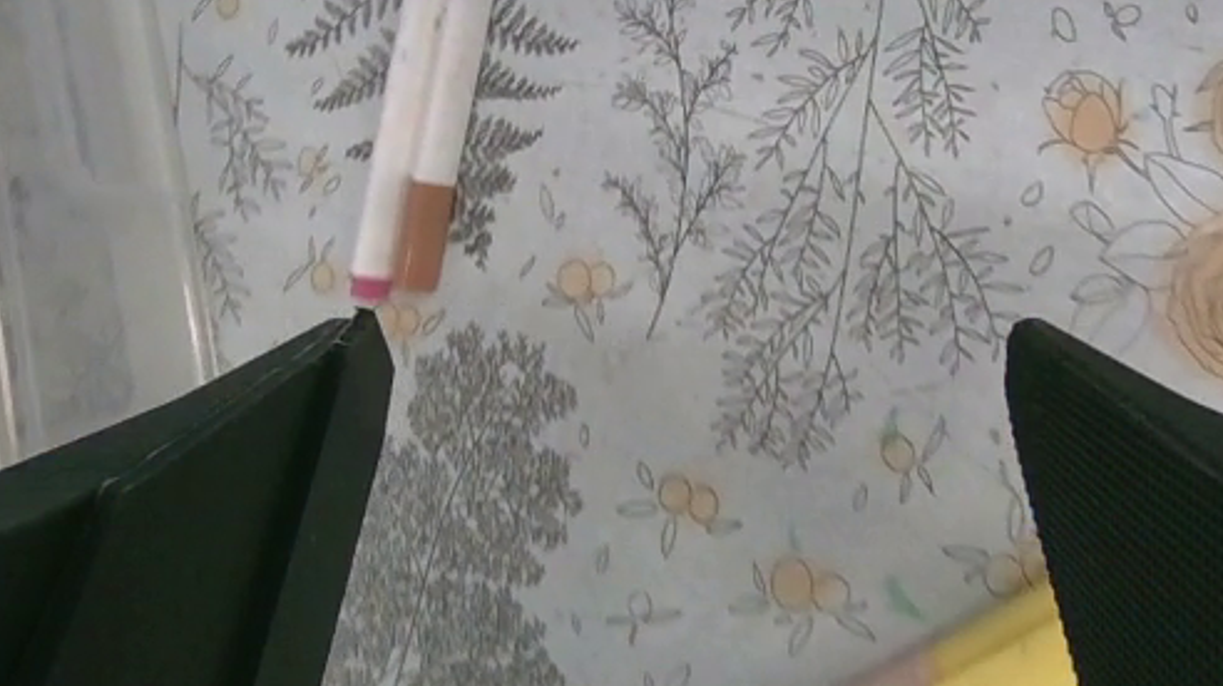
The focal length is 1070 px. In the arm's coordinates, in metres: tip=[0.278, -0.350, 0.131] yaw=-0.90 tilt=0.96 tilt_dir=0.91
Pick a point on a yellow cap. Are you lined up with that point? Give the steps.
Yellow cap: pixel (1005, 669)
Where the gripper would land, going straight down: (845, 296)
Offset right in the picture ≈ 0.038 m
Offset up in the picture ≈ -0.080 m
Picture right, in the arm's axes = (cos(yaw), sin(yaw)) = (cos(-0.90), sin(-0.90)) = (0.622, -0.783)
Picture up, in the arm's axes = (-sin(yaw), cos(yaw)) = (0.783, 0.622)
Move = offset right * picture right + offset up * picture up = 0.038 * (0.622, -0.783) + (-0.080) * (0.783, 0.622) = (-0.039, -0.080) m
Target = tip + move = (0.278, -0.350) + (-0.039, -0.080) = (0.239, -0.430) m
Length of the move = sqrt((-0.039)^2 + (-0.080)^2) = 0.089 m
Lined up (within 0.02 m)? 0.089 >= 0.02, so no
